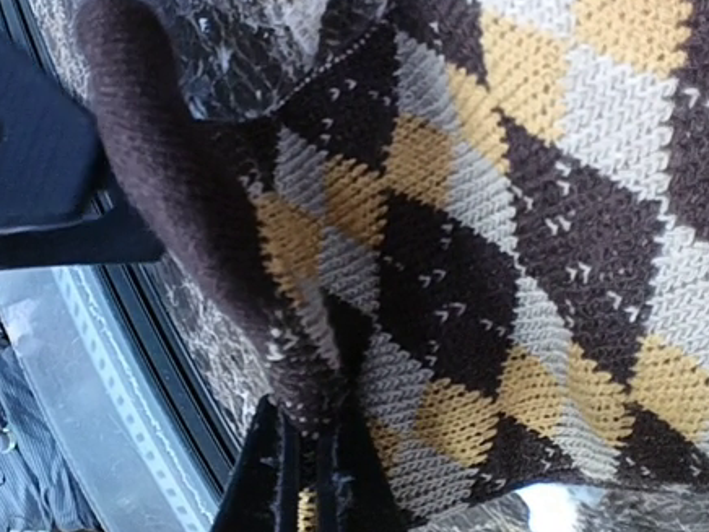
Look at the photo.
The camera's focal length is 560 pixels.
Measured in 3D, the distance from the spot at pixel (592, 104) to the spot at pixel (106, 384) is 285 millimetres.
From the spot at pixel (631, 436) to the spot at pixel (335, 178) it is 56 millimetres.
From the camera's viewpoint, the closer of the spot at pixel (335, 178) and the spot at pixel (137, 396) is the spot at pixel (335, 178).
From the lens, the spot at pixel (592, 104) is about 55 millimetres away.
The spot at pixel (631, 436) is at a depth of 68 millimetres.
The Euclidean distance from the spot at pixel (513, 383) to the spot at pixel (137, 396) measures 206 millimetres.
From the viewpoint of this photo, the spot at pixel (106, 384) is 277 millimetres away.
